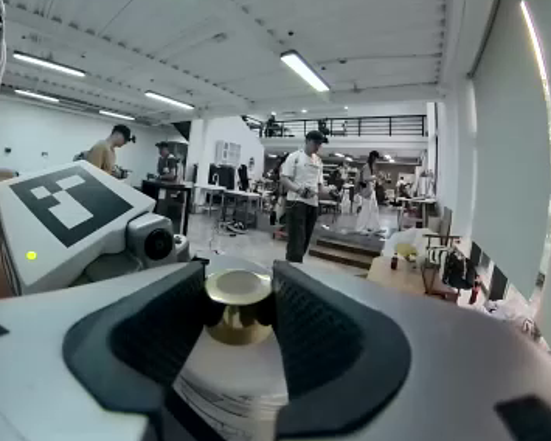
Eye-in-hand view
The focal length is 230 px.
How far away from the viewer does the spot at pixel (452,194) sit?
Approx. 263 cm
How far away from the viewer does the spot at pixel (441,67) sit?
Approx. 234 cm
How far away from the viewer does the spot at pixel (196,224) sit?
Approx. 468 cm
